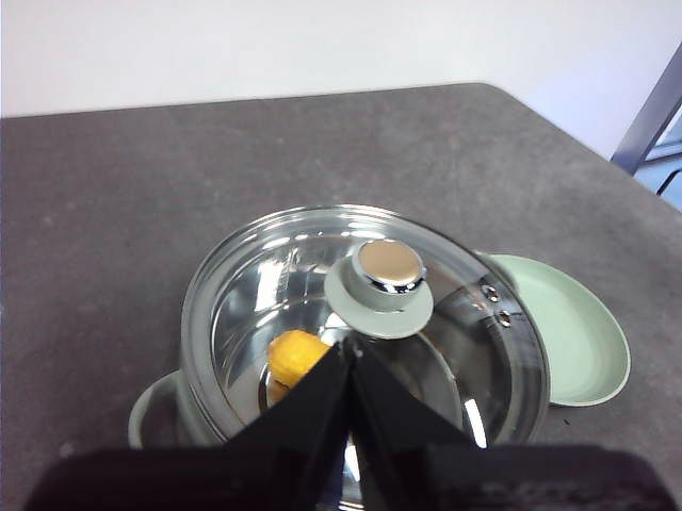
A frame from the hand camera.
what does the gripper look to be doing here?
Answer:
It looks to be working at the covered pot, probably handling the lid or the yellow item.
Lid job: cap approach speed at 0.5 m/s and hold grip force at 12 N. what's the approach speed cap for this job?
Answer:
The approach speed cap is 0.5 m/s.
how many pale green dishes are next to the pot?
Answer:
There is one pale green dish next to the pot.
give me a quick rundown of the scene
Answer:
A pot with a shiny, metal-rimmed lid sits on a dark grey tabletop, with a yellow item showing at the lid. A pale green dish is to the right of the pot. Dark gripper fingers reach in from the bottom of the frame.
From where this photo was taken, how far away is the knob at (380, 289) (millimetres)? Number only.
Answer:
275
